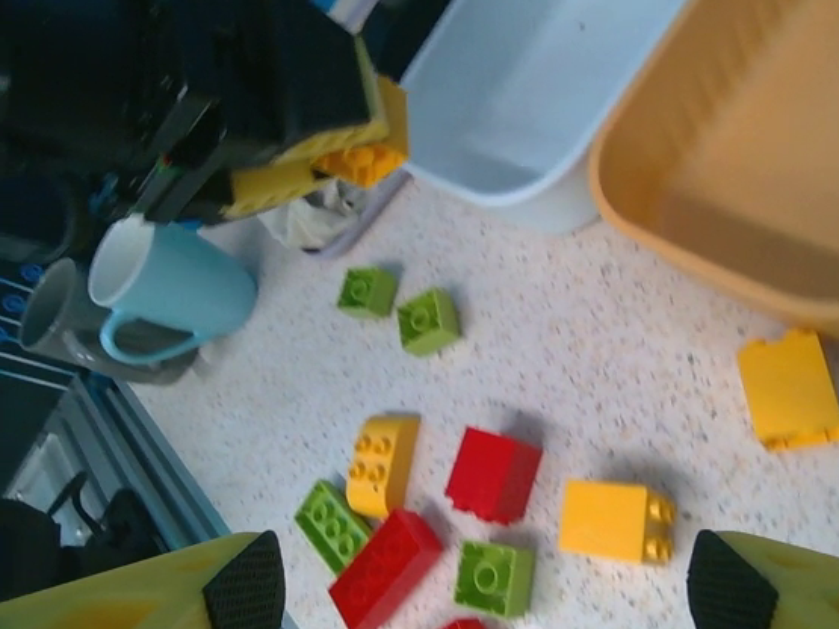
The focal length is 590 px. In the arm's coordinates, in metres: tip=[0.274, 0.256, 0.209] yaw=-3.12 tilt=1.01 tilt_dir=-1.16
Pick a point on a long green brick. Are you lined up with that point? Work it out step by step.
Long green brick: at (334, 531)
Spot straight below the gripper: (735, 594)
Gap right in the image ≈ -0.225 m
Gap up in the image ≈ 0.043 m
Image right, in the arm's axes = (cos(yaw), sin(yaw)) = (cos(-3.12), sin(-3.12)) = (-1.000, -0.022)
Image up, in the arm's axes = (-sin(yaw), cos(yaw)) = (0.022, -1.000)
Move = gap right × image right + gap up × image up = -0.225 × (-1.000, -0.022) + 0.043 × (0.022, -1.000) = (0.226, -0.038) m
New position = tip + move = (0.274, 0.256) + (0.226, -0.038) = (0.500, 0.218) m
Length of the move = √(0.226² + (-0.038)²) = 0.229 m
Lined up (within 0.02 m)? 0.229 ≥ 0.02, so no
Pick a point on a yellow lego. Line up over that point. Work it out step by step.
Yellow lego: at (795, 410)
Spot straight below the gripper: (735, 594)
Gap right in the image ≈ 0.040 m
Gap up in the image ≈ 0.064 m
Image right, in the arm's axes = (cos(yaw), sin(yaw)) = (cos(-3.12), sin(-3.12)) = (-1.000, -0.022)
Image up, in the arm's axes = (-sin(yaw), cos(yaw)) = (0.022, -1.000)
Move = gap right × image right + gap up × image up = 0.040 × (-1.000, -0.022) + 0.064 × (0.022, -1.000) = (-0.039, -0.065) m
New position = tip + move = (0.274, 0.256) + (-0.039, -0.065) = (0.235, 0.191) m
Length of the move = √((-0.039)² + (-0.065)²) = 0.076 m
Lined up to begin with (within 0.02 m)? 0.076 ≥ 0.02, so no
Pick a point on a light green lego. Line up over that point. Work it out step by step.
Light green lego: at (430, 327)
Spot straight below the gripper: (735, 594)
Gap right in the image ≈ -0.146 m
Gap up in the image ≈ 0.156 m
Image right, in the arm's axes = (cos(yaw), sin(yaw)) = (cos(-3.12), sin(-3.12)) = (-1.000, -0.022)
Image up, in the arm's axes = (-sin(yaw), cos(yaw)) = (0.022, -1.000)
Move = gap right × image right + gap up × image up = -0.146 × (-1.000, -0.022) + 0.156 × (0.022, -1.000) = (0.149, -0.153) m
New position = tip + move = (0.274, 0.256) + (0.149, -0.153) = (0.423, 0.103) m
Length of the move = √(0.149² + (-0.153)²) = 0.214 m
Lined up to begin with (within 0.02 m)? 0.214 ≥ 0.02, so no
